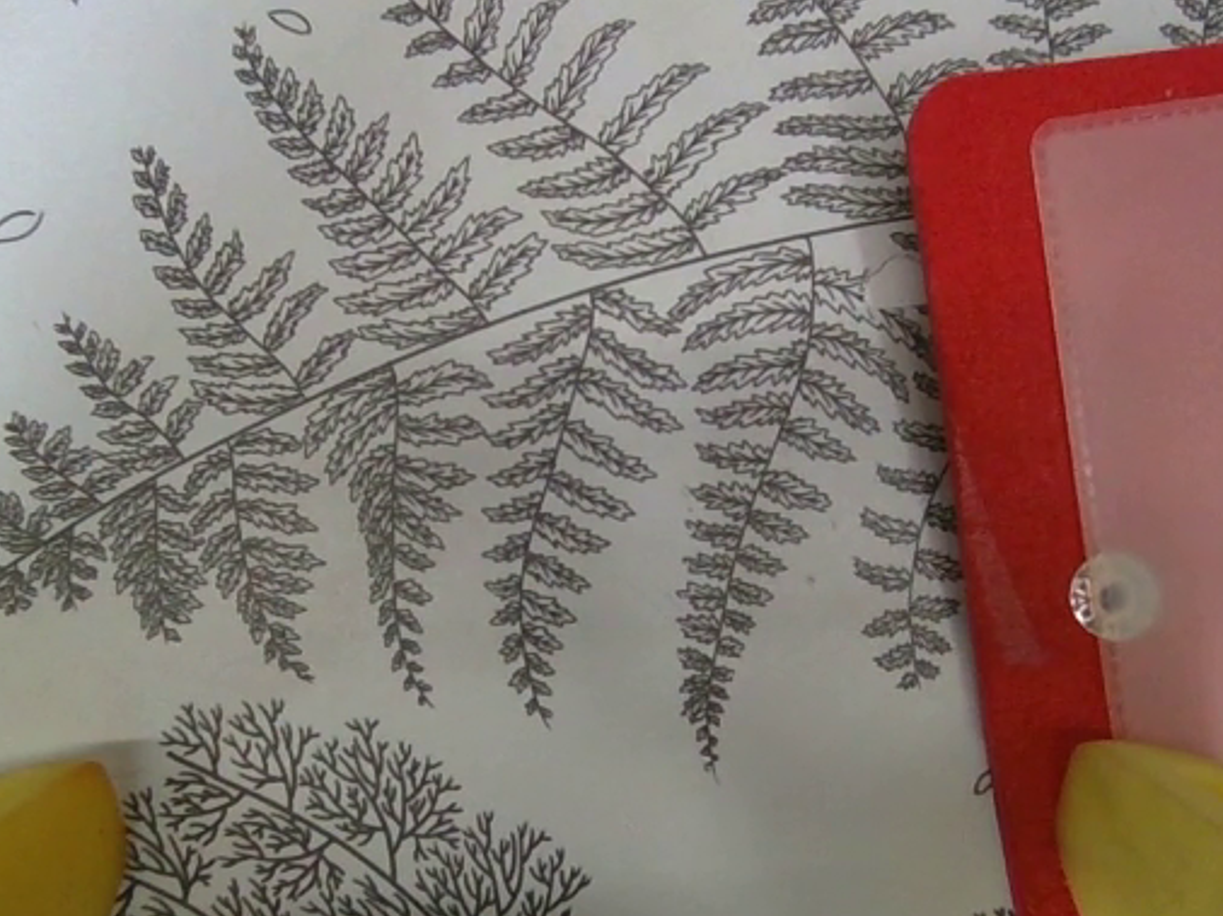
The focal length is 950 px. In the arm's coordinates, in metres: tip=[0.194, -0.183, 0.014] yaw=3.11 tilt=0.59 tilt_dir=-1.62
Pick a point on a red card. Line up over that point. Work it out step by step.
Red card: at (977, 126)
Going straight down, the gripper lands at: (586, 792)
Offset right in the image ≈ 0.041 m
Offset up in the image ≈ 0.067 m
Image right, in the arm's axes = (cos(yaw), sin(yaw)) = (cos(3.11), sin(3.11)) = (-1.000, 0.032)
Image up, in the arm's axes = (-sin(yaw), cos(yaw)) = (-0.032, -1.000)
Move = offset right × image right + offset up × image up = 0.041 × (-1.000, 0.032) + 0.067 × (-0.032, -1.000) = (-0.043, -0.066) m
New position = tip + move = (0.194, -0.183) + (-0.043, -0.066) = (0.151, -0.249) m
Length of the move = √((-0.043)² + (-0.066)²) = 0.079 m
Lined up before moving (within 0.02 m)? 0.079 ≥ 0.02, so no
